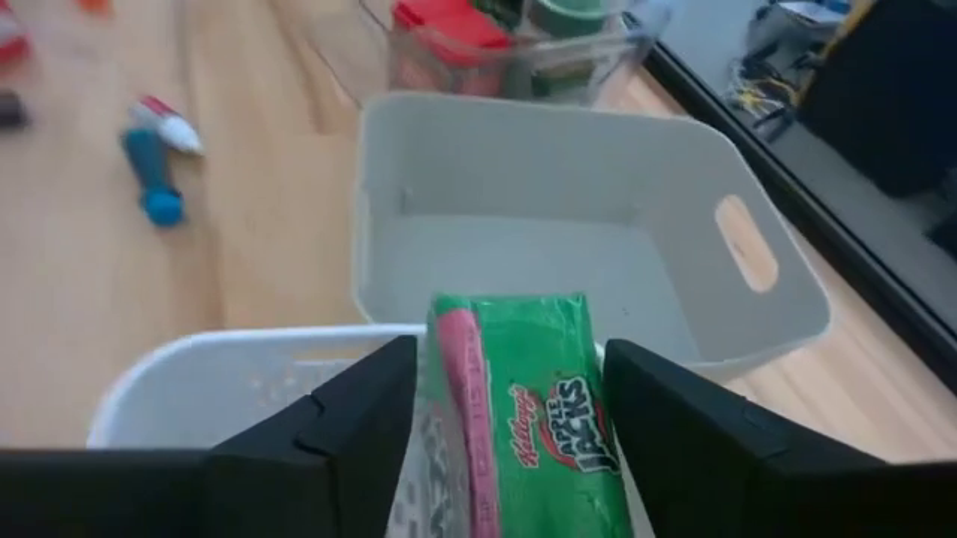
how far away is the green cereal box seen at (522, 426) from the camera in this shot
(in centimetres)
9.3
